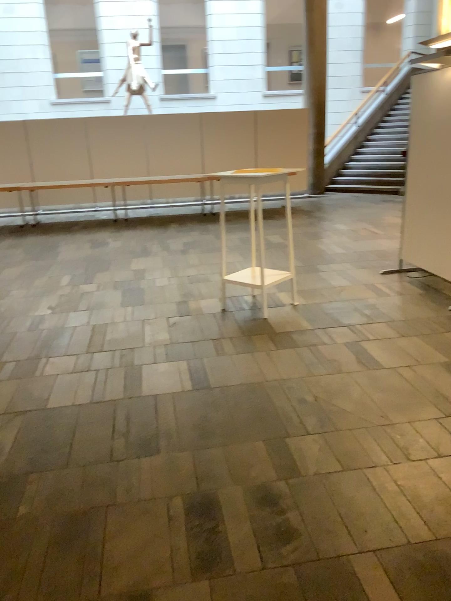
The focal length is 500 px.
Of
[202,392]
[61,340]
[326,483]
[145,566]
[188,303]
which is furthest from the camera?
[188,303]

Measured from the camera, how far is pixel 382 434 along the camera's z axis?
2.53 metres

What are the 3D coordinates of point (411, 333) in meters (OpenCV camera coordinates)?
(1.38, 0.26, 3.74)

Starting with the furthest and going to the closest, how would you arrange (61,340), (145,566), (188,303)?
(188,303)
(61,340)
(145,566)

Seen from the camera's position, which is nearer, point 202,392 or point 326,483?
point 326,483

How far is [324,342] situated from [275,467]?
1485 mm

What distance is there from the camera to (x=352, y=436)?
252 cm

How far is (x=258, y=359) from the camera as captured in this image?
11.3 feet

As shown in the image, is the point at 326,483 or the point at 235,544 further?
the point at 326,483

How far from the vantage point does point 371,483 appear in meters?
2.19

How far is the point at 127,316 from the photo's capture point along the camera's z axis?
4.39 m

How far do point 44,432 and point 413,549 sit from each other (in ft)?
6.16

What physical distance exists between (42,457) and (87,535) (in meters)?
0.63

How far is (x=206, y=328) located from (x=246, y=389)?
1091 millimetres

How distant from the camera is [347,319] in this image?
4.07m

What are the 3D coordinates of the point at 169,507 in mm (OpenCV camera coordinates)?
(-242, 879, 2113)

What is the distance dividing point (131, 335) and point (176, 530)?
7.08ft

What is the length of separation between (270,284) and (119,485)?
3026 millimetres

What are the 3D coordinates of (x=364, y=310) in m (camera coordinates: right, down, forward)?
(1.17, 0.09, 4.25)

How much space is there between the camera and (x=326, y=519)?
79.0 inches

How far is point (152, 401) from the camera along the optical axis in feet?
9.69

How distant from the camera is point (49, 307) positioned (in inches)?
185
